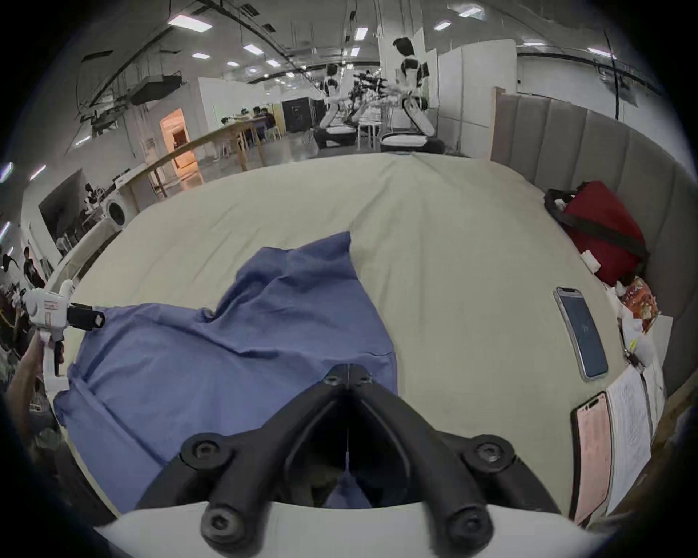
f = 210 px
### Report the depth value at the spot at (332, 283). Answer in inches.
8.6 in

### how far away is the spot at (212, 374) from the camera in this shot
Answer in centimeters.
15.3 cm

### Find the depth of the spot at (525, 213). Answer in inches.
13.8 in

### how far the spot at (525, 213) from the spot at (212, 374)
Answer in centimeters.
62.2 cm

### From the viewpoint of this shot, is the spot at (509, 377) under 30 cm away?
yep

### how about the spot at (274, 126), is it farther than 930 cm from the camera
nope

